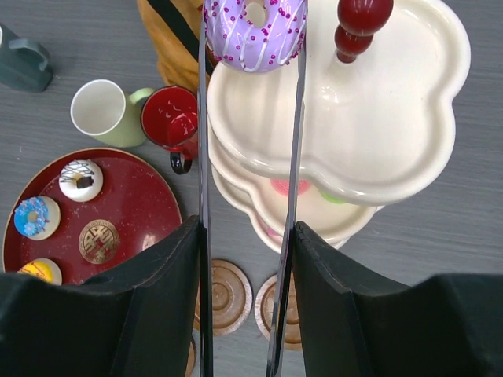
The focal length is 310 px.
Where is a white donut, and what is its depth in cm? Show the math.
Pixel: (81, 178)
Edge pixels: (59, 181), (103, 181)
Span in the image = 103 - 59 = 44 px
True span ≈ 6.7 cm
Distance = focal length × true span / span in the image = 310 × 6.7 / 44 = 47.2 cm
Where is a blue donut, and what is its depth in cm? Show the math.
Pixel: (28, 228)
Edge pixels: (31, 198), (31, 236)
Span in the image = 236 - 198 = 38 px
True span ≈ 6.0 cm
Distance = focal length × true span / span in the image = 310 × 6.0 / 38 = 48.9 cm
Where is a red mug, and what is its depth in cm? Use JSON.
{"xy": [170, 110], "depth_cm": 47.3}
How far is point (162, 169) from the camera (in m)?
0.50
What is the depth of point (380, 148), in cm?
22.0
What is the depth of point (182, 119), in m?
0.50
